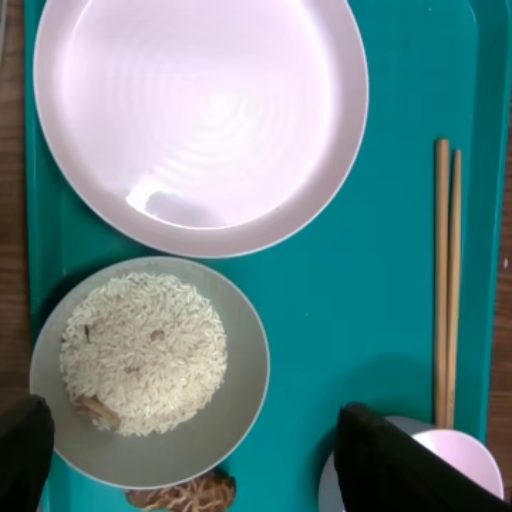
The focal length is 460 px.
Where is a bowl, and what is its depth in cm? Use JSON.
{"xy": [202, 94], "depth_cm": 26.7}
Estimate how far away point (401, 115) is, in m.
0.30
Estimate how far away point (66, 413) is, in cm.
24.4
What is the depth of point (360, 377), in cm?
31.6
